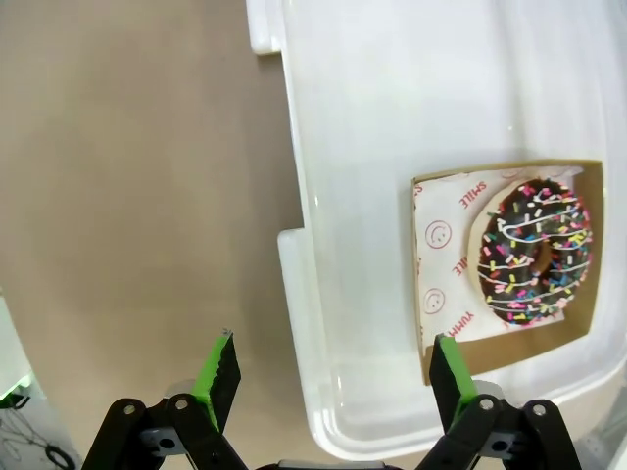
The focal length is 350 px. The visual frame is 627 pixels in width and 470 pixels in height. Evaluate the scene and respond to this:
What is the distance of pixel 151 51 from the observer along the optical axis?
186 mm

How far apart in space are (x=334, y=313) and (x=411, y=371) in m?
0.076

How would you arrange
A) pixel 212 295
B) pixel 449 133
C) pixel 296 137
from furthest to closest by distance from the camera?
1. pixel 212 295
2. pixel 449 133
3. pixel 296 137

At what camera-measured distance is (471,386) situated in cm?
9.8

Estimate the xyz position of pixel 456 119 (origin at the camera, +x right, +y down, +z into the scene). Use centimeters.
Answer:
(8.8, -7.6, 19.8)

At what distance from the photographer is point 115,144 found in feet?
0.656

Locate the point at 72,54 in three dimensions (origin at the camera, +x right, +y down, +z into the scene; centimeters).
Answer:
(-16.9, -13.2, 18.1)

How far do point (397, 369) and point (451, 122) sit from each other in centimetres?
17.0

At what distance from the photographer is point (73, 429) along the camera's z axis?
0.260 m

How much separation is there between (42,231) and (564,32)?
0.417 m

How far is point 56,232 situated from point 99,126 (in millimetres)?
85

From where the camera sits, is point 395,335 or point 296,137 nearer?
point 296,137

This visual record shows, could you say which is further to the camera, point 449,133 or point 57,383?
point 57,383

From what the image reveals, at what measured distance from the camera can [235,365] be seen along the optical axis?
5.38 inches

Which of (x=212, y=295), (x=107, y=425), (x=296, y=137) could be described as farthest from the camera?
(x=212, y=295)

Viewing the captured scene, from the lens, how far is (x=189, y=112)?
198mm

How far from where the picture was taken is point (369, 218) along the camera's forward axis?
0.211 meters

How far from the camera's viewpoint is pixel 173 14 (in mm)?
181

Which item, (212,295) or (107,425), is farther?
(212,295)

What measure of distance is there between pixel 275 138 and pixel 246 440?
23.7cm

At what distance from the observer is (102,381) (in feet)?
0.801

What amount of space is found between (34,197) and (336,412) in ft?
0.905

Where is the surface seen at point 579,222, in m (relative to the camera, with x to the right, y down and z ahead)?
(0.167, -0.013, 0.179)
